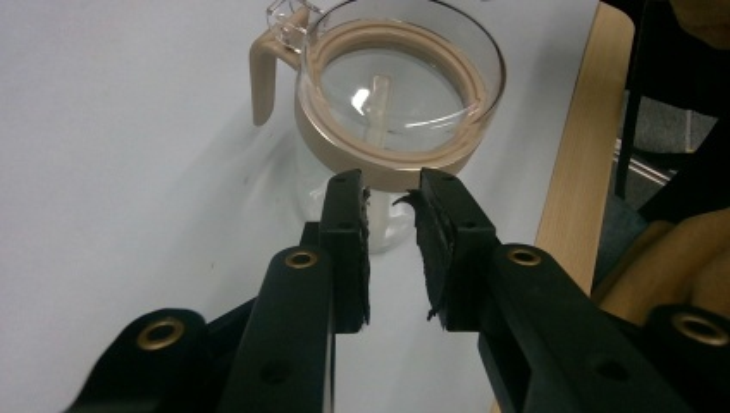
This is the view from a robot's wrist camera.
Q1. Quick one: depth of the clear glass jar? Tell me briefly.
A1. 0.158m, roughly.

